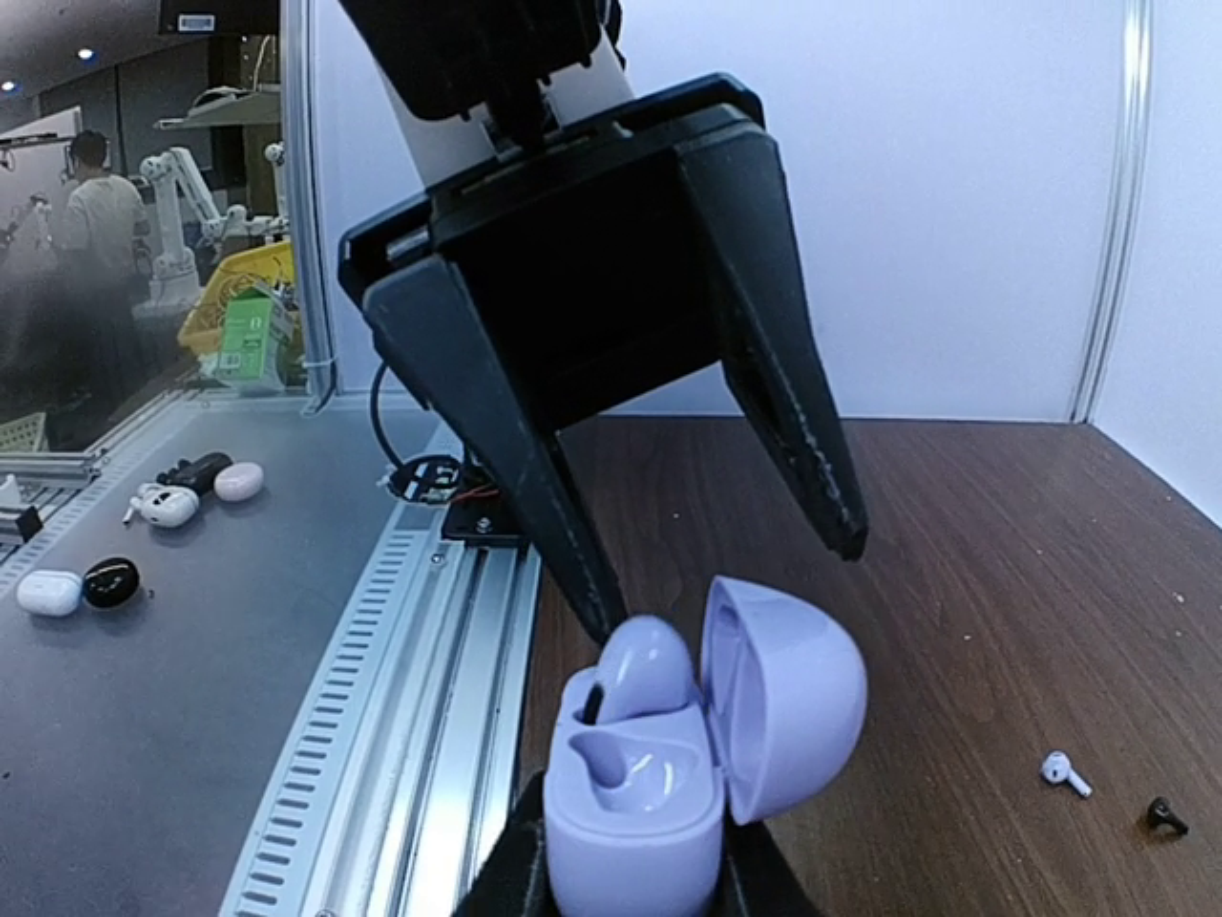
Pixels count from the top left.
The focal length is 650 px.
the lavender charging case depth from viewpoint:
7.0 centimetres.
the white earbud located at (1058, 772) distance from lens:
26.7 centimetres.
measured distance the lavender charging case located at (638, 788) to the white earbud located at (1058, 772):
33.6 centimetres.
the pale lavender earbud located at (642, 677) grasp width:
1.3 centimetres.
